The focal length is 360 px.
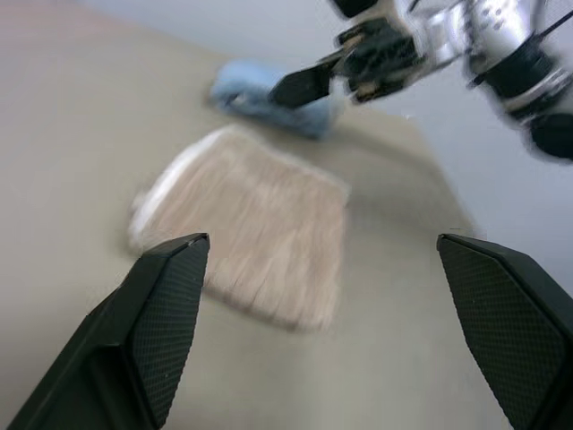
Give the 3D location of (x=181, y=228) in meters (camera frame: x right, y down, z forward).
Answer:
(-0.063, 0.006, 0.210)

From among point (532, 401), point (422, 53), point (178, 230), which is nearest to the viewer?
point (532, 401)

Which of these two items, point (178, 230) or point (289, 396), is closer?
point (289, 396)

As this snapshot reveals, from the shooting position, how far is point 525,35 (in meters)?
0.30

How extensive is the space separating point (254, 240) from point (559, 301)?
174mm

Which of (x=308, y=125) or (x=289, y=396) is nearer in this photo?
(x=289, y=396)

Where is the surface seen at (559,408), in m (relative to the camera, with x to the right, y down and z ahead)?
(0.046, 0.032, 0.060)

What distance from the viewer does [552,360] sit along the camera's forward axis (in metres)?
0.06

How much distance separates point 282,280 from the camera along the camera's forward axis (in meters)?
0.20

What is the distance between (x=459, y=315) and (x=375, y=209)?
229mm

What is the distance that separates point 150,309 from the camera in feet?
0.21

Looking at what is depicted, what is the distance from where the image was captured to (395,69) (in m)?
0.28

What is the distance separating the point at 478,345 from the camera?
0.08 meters

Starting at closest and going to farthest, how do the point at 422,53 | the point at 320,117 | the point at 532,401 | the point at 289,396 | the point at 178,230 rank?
the point at 532,401
the point at 289,396
the point at 178,230
the point at 422,53
the point at 320,117

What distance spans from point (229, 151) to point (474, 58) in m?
0.24

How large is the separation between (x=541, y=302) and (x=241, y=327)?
0.13 m

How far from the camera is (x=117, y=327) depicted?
2.36 inches

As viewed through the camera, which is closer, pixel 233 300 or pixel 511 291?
pixel 511 291

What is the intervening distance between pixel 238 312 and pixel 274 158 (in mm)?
188

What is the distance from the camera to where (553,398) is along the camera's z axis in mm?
60

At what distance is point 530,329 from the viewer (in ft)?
0.21

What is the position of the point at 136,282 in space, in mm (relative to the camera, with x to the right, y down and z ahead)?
(-30, 12, 69)

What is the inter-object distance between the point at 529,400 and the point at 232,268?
0.500 feet
